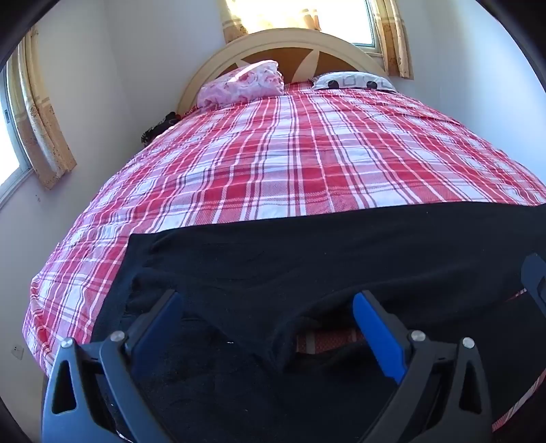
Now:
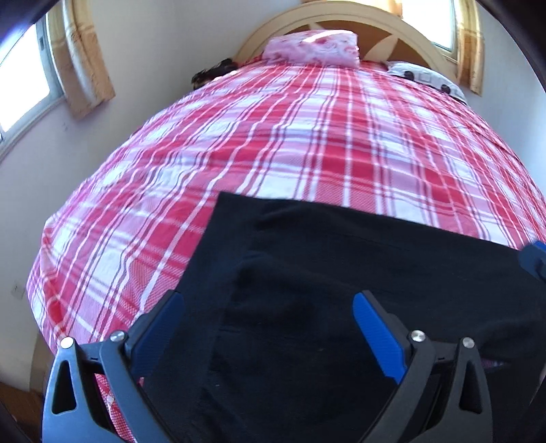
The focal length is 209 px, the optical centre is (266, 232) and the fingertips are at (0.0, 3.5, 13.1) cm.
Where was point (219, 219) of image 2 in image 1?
[130, 252]
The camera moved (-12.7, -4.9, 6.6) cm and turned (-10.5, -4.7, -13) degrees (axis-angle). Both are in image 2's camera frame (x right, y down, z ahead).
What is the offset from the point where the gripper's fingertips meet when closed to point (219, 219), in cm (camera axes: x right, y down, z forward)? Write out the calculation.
In image 1: (130, 252)
Lens distortion: too large to triangulate
Depth ≈ 20.6 cm
Right of the camera = (x - centre x) · depth / focal length = (219 - 266) · 20.6 / 209 = -4.6 cm
Down from the camera = (y - centre y) · depth / focal length = (219 - 232) · 20.6 / 209 = -1.3 cm
Offset = (right, down, depth) - fingertips = (-4.6, -1.3, 20.6) - (0.0, 3.5, 13.1) = (-4.6, -4.8, 7.5) cm
Would closing now pinch that exact spot? no
